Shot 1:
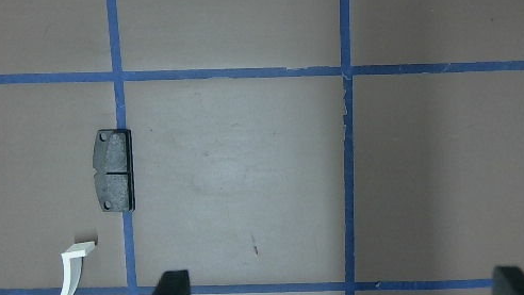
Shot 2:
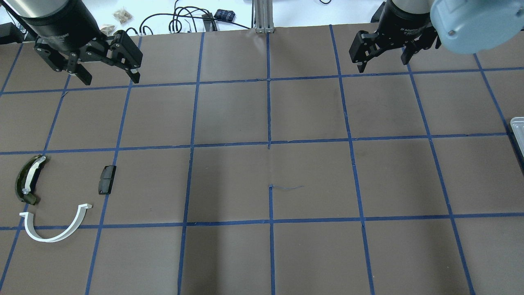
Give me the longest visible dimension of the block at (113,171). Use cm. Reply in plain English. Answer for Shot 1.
I'd guess 8.8 centimetres.
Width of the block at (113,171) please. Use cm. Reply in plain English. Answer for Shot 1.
Roughly 4.2 centimetres.
